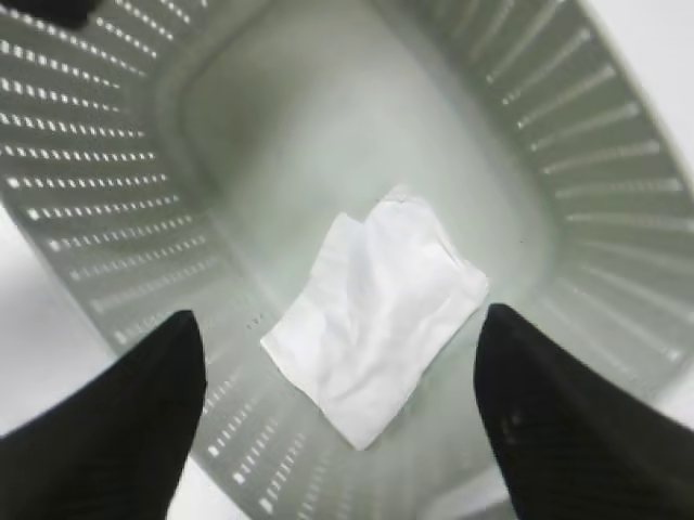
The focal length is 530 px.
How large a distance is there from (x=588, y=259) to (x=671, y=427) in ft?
0.72

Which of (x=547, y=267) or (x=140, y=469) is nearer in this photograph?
(x=140, y=469)

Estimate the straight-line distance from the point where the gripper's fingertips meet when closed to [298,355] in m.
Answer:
0.17

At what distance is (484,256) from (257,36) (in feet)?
0.60

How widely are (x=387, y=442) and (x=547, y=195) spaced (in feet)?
0.51

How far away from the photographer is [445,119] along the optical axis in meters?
0.29

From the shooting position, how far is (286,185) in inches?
11.87

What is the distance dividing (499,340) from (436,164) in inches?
7.72

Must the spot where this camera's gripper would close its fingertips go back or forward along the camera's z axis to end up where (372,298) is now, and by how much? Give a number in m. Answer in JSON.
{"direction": "forward", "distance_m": 0.162}

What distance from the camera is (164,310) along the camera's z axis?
24.5cm

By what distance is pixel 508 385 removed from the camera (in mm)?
103

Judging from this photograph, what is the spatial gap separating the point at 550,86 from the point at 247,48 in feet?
0.56

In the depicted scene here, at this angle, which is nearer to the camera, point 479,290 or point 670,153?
point 670,153

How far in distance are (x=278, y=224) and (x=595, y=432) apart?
24.0 centimetres

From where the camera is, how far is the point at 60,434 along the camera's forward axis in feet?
0.24

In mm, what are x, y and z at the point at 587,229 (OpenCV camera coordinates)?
(125, -6, 282)

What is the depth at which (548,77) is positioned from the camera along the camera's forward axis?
10.02 inches

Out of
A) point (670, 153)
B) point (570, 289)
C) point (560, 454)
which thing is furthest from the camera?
point (570, 289)

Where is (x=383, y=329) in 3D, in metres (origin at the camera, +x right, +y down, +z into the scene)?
(0.018, 0.047, 0.280)

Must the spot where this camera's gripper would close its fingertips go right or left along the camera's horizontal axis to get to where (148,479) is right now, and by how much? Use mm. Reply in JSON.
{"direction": "left", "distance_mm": 32}

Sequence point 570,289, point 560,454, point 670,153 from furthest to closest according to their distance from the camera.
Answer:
1. point 570,289
2. point 670,153
3. point 560,454

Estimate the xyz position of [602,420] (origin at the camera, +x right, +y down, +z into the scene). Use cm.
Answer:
(3.6, 2.5, 7.5)

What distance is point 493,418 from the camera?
0.365ft

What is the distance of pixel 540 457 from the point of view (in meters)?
0.09

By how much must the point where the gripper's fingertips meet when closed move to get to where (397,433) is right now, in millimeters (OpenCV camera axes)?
(26, 73, 150)

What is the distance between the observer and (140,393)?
86 millimetres
